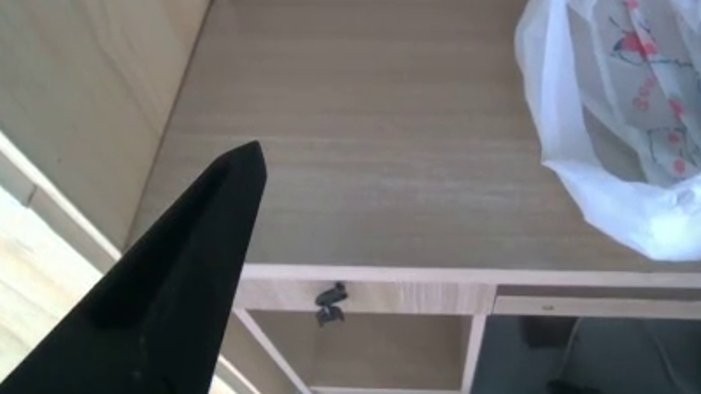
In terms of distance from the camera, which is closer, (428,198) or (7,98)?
(7,98)

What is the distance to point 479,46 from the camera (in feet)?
1.904

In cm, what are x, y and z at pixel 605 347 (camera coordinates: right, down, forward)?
(49.1, 29.2, 105.7)

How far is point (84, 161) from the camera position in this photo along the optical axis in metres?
0.441

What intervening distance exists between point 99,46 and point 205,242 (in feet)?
1.316

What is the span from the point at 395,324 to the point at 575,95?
2.188ft

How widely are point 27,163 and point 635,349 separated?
1.046 m

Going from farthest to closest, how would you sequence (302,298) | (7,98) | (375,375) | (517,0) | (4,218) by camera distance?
(375,375)
(517,0)
(302,298)
(4,218)
(7,98)

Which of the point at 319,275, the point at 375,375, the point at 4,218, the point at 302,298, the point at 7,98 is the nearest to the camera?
the point at 7,98

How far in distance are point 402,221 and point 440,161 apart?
0.069 meters

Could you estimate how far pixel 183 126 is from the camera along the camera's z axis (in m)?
0.559

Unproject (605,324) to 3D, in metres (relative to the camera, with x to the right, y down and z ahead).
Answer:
(0.507, 0.255, 1.090)

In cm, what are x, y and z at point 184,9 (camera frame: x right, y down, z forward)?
(-16.2, -18.7, 59.2)

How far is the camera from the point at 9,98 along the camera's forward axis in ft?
1.192

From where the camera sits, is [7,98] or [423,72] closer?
[7,98]

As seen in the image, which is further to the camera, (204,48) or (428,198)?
(204,48)

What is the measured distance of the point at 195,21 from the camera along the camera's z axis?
0.616 metres

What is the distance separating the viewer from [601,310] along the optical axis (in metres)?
0.552

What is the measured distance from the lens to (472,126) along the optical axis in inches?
20.68

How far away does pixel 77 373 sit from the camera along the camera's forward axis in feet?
0.266

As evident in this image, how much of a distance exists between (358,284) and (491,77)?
240 millimetres

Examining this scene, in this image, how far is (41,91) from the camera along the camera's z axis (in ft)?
1.280

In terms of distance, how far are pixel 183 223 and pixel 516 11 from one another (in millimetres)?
579
